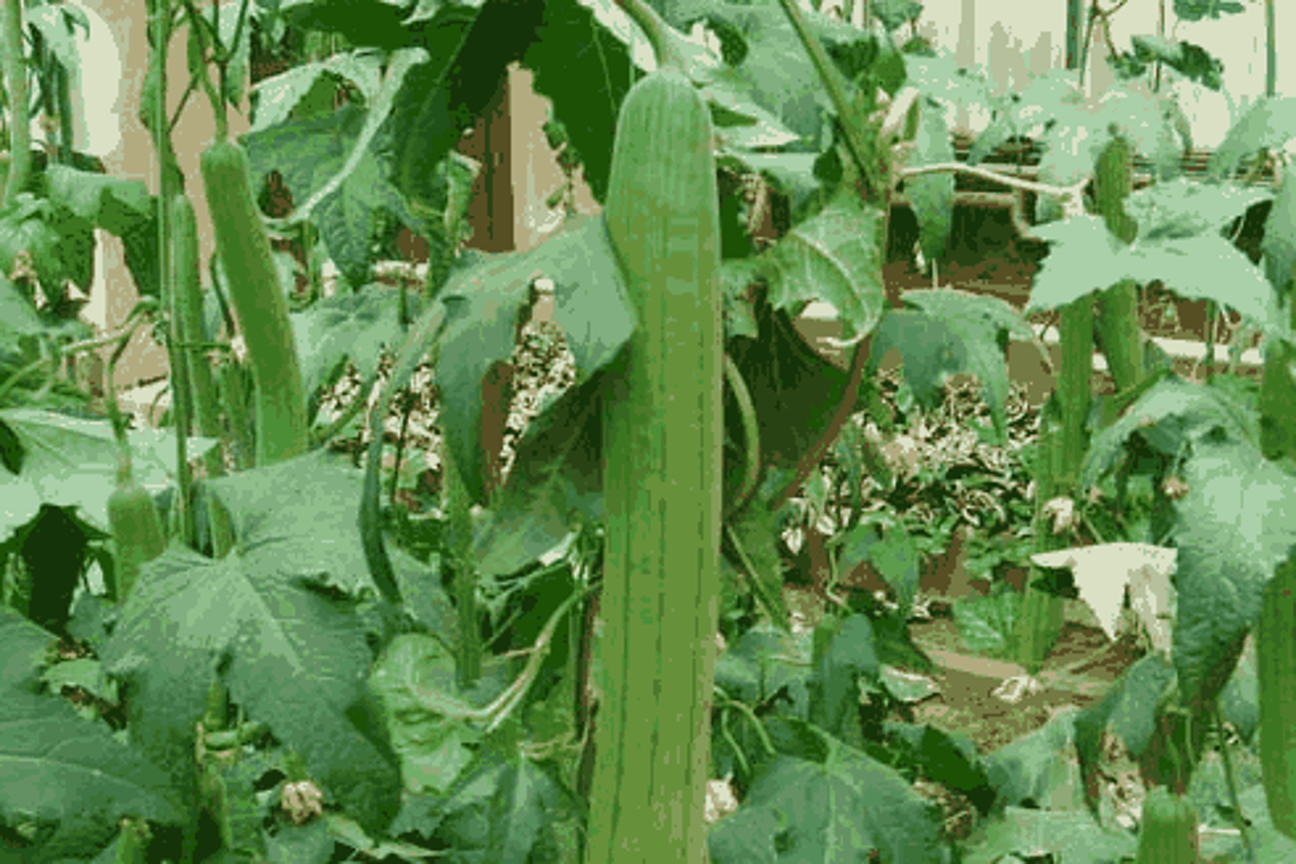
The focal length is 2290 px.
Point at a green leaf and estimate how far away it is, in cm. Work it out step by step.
Pixel: (270, 633)
Edge pixels: (227, 480), (370, 828)
Span in the image = sqrt((370 - 227)^2 + (828 - 480)^2) = 376 px
Actual span ≈ 20.2 cm
Distance = focal length * actual span / span in the image = 2290 * 20.2 / 376 = 123.0 cm
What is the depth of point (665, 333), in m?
1.079
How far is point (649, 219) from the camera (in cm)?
107.1
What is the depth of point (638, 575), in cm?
109.8
